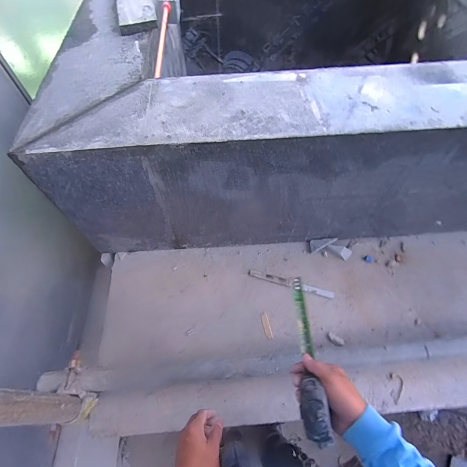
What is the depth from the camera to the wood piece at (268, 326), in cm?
71.1
